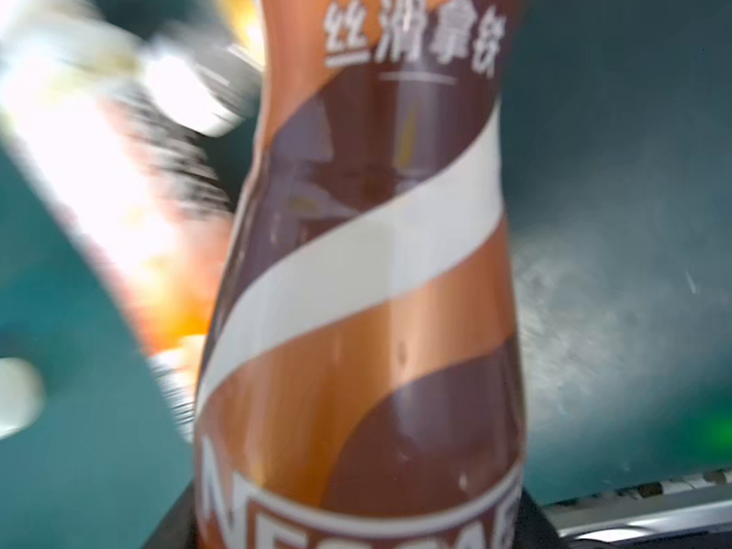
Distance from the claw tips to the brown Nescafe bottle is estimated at 47 mm.
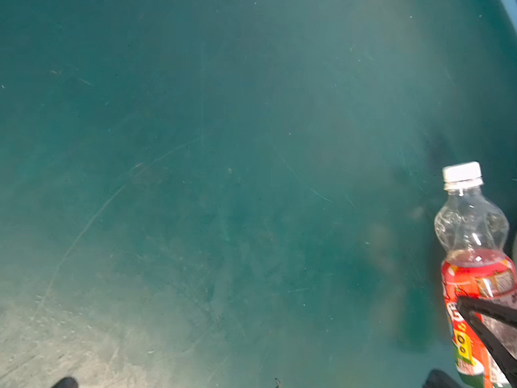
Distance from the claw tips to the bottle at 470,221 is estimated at 317 mm.
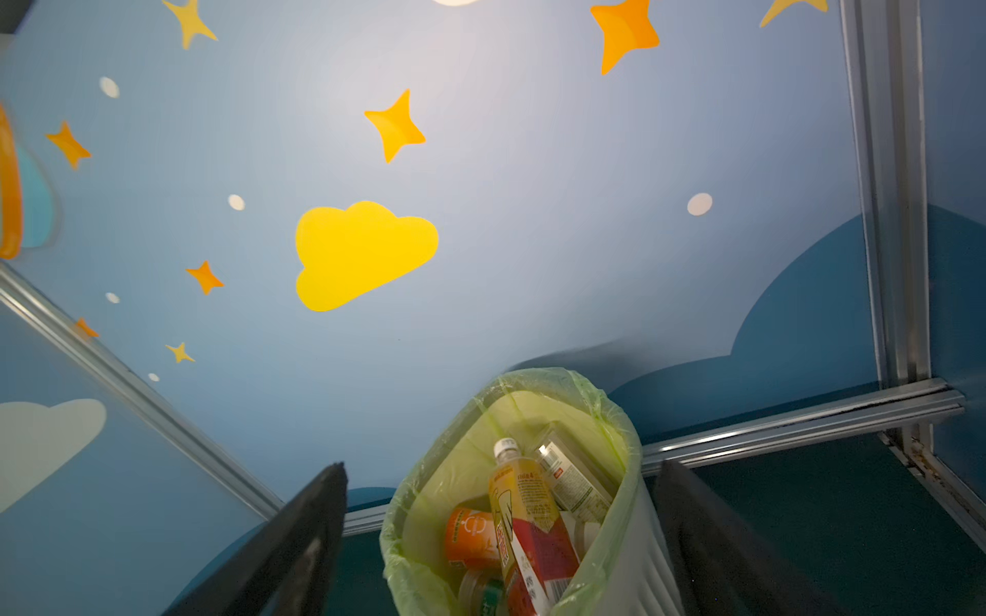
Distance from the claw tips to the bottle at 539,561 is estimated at 293 mm.
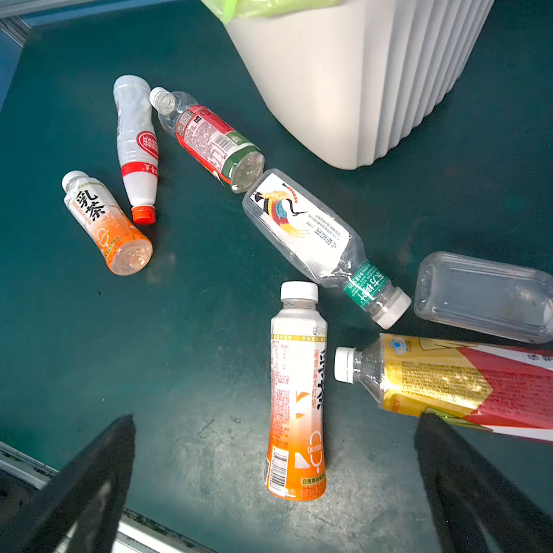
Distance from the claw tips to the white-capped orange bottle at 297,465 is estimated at 224 mm.
